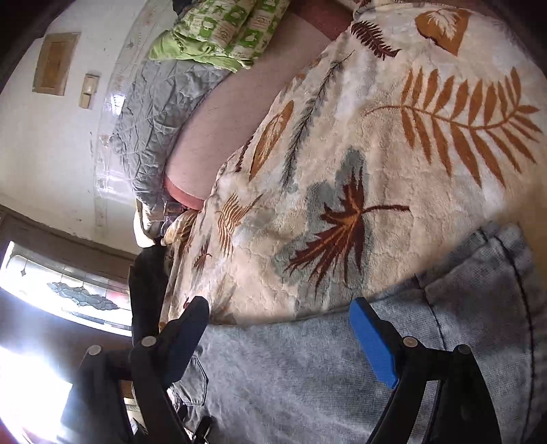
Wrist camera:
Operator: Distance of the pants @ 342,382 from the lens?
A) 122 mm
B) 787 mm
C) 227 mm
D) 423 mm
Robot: A
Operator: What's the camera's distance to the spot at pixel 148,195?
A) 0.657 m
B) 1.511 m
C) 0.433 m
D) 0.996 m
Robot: A
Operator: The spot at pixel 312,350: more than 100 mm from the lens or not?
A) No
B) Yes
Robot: B
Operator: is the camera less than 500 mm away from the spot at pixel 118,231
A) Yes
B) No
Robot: B
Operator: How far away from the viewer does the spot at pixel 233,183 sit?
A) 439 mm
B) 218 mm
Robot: A
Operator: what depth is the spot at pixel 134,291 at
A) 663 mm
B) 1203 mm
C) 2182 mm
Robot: A
